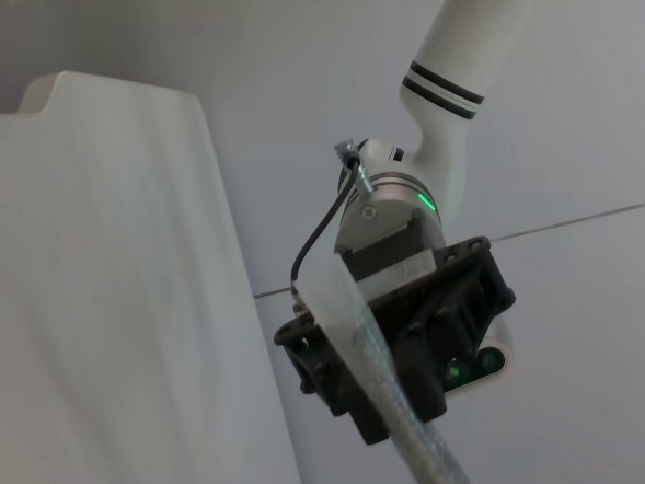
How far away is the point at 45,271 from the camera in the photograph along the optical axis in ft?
0.993

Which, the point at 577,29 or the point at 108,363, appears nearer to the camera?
the point at 108,363

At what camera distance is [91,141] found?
394 mm

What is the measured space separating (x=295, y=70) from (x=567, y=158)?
33.7cm

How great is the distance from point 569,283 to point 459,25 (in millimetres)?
481

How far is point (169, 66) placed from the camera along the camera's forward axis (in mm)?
772

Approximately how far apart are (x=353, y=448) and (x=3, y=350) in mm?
666

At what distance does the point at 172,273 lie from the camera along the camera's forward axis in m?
0.495

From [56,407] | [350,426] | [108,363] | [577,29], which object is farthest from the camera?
[350,426]

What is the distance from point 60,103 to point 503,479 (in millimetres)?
730

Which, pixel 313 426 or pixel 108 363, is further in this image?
pixel 313 426

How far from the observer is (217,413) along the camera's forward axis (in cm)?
53.2

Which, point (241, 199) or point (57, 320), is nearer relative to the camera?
point (57, 320)

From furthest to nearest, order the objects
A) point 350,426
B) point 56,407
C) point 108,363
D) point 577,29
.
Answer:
1. point 350,426
2. point 577,29
3. point 108,363
4. point 56,407

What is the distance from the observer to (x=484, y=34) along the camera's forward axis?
1.384 ft

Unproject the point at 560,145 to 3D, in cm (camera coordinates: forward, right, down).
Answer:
(77.8, 27.9, -11.4)

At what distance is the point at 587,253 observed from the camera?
80.4 centimetres

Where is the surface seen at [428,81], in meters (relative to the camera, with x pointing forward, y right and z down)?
(0.436, 0.070, -0.106)

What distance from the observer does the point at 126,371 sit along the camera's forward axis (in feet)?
1.204

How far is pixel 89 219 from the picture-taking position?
0.364 metres

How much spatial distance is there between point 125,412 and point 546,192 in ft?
1.938

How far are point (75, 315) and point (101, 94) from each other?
0.562 ft

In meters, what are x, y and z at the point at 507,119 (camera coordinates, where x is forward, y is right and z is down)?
(0.774, 0.217, -0.143)
